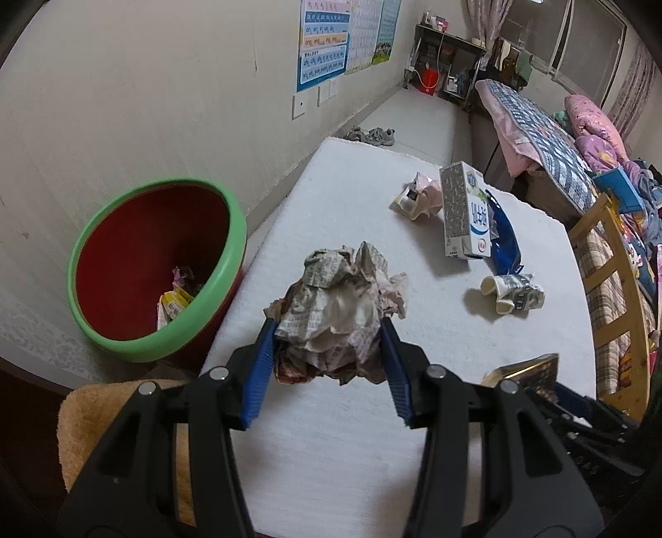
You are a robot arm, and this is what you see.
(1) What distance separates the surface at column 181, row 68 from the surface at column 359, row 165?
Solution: 15.0 in
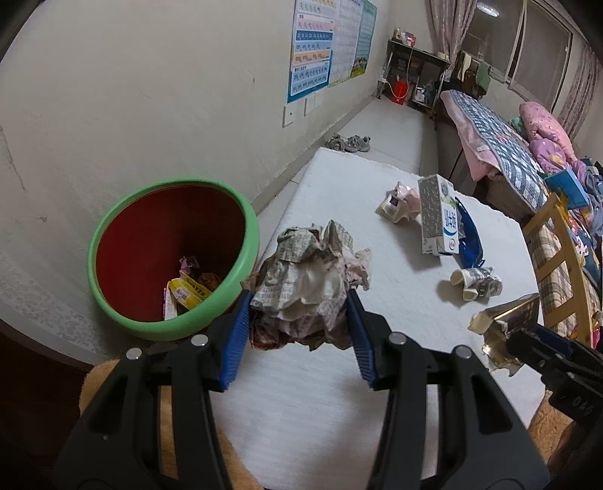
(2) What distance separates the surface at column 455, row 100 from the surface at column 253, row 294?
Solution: 77.7 in
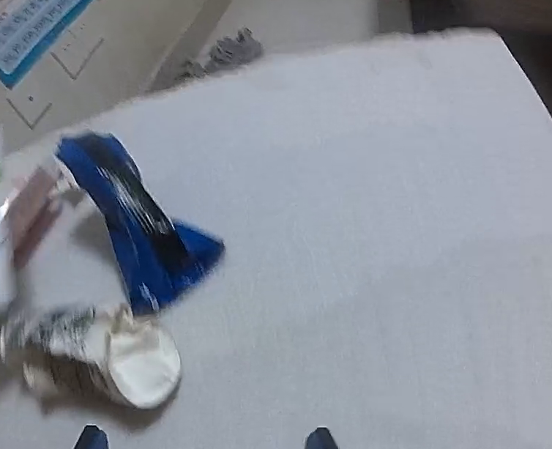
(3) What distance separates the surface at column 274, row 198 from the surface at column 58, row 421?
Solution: 6.8 in
